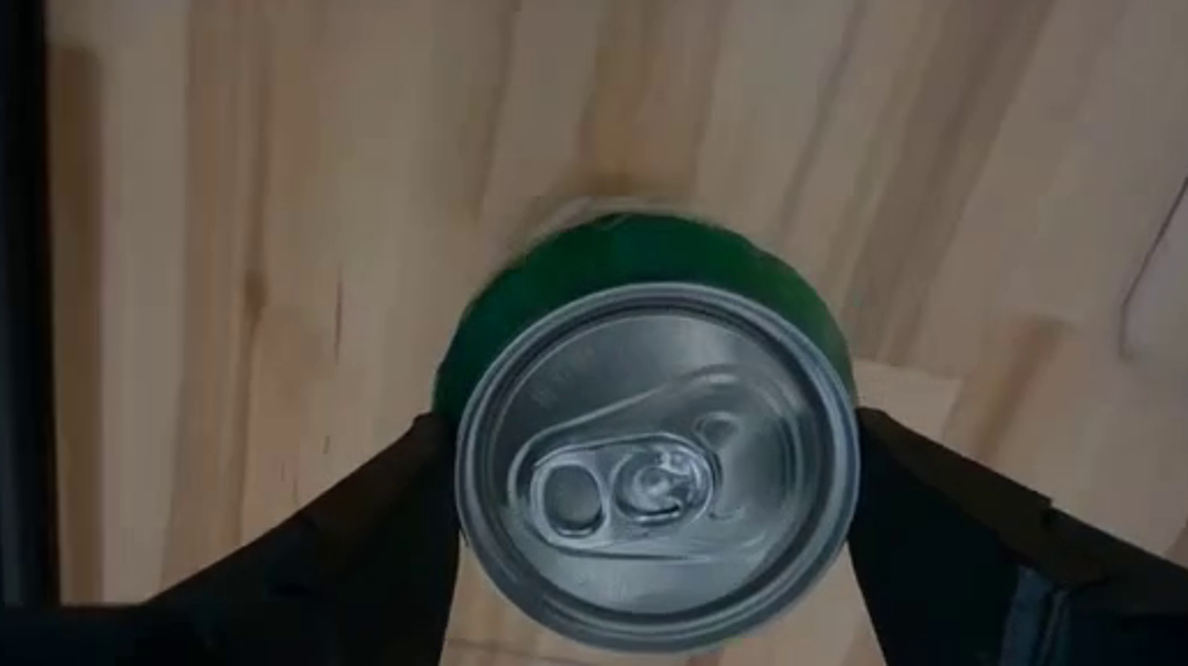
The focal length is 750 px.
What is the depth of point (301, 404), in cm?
25.0
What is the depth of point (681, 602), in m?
0.100
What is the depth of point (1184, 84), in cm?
20.4
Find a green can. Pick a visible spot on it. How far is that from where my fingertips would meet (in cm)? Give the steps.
Where the fingertips would meet: at (632, 453), depth: about 11.0 cm
Green can: at (647, 388), depth: about 9.3 cm
Forward = object depth - fingertip depth = 9.3 - 11.0 = -1.7 cm
Right of the fingertips: about 0.0 cm
Down from the fingertips: about -1.1 cm
Distance = sqrt(forward^2 + right^2 + down^2) = sqrt((-1.7)^2 + 0.0^2 + (-1.1)^2) = 2.0 cm
